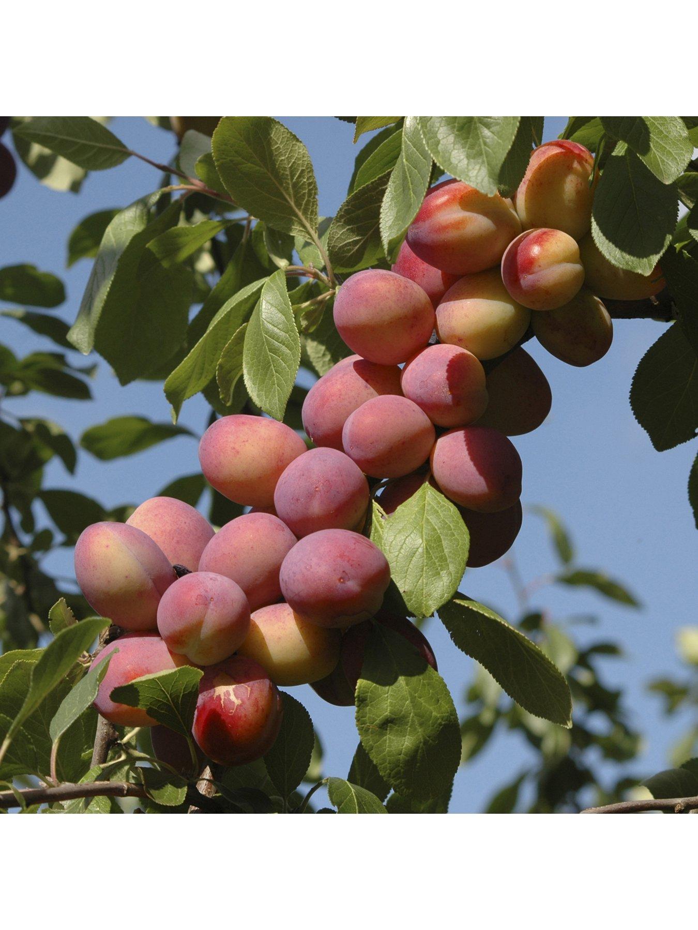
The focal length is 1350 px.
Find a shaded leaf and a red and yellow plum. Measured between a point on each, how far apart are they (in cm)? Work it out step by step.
Shaded leaf: at (407, 717), depth ≈ 47.6 cm
Red and yellow plum: at (237, 711), depth ≈ 46.5 cm
Difference across the image ≈ 5.9 cm
Depth difference = 47.6 - 46.5 = 1.1 cm
Total distance = √(difference across the image² + depth difference²) = √(5.9² + 1.1²) = 6.0 cm
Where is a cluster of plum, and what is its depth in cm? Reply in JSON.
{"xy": [359, 434], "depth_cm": 49.8}
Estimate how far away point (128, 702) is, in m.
0.459
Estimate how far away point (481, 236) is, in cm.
50.9
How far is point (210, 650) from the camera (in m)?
0.467
